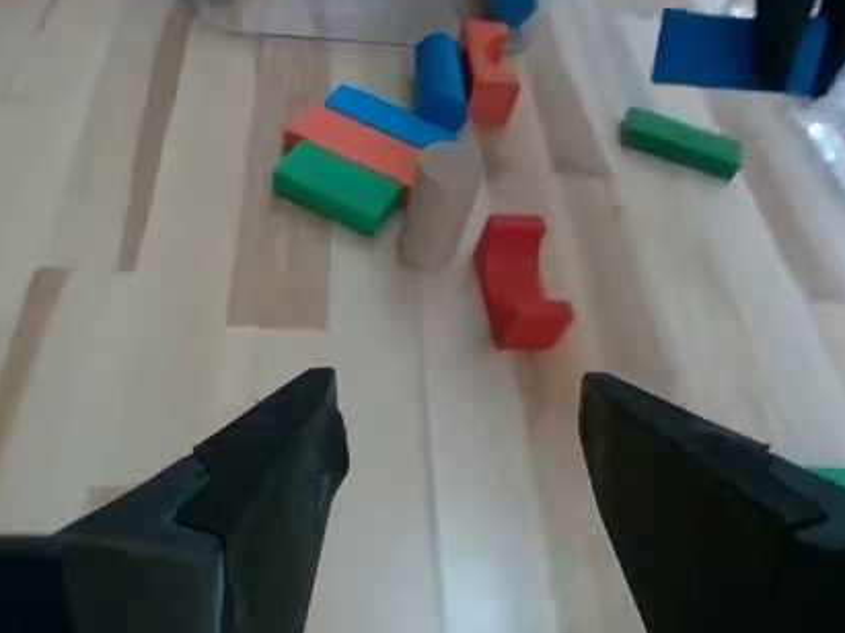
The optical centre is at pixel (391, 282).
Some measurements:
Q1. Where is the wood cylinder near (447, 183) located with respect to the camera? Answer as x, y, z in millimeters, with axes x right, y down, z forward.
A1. (20, -43, 291)

